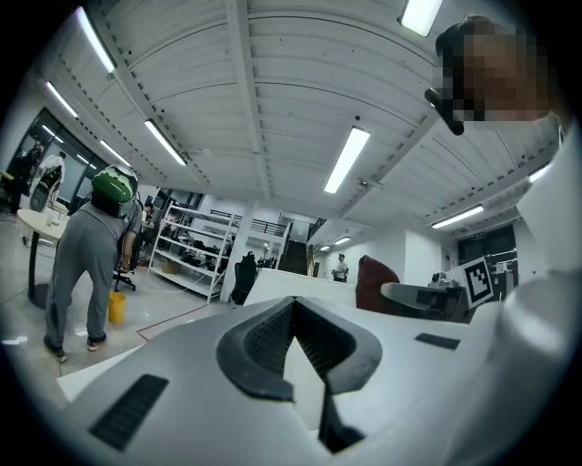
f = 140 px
Prompt: Is pixel [385, 255] in front of the cloth seen at [374, 283], as seen from the camera? Answer in JSON.
Response: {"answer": false}

Prompt: What's the distance between pixel [380, 137] and pixel [361, 208], in metres? Answer in JSON.
Response: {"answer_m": 1.94}

Prompt: Which of pixel [377, 153] or pixel [390, 229] is the shorter distance from the camera? Answer in JSON.
Response: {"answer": "pixel [377, 153]"}

Prompt: What's the z-distance of pixel [270, 190] from the camera, in metres? Answer in JSON.
Response: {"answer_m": 3.42}

Prompt: Depth to pixel [410, 264], please. Use metres. Answer in JSON.
Response: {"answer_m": 2.34}

Prompt: Is the gap between the camera and pixel [380, 137] smaller than 2.4 m? Answer in JSON.
Response: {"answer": true}

Prompt: How far apart, point to point, are the cloth seen at [374, 283] and pixel [385, 255], in metres? Answer in JSON.
Response: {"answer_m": 3.65}

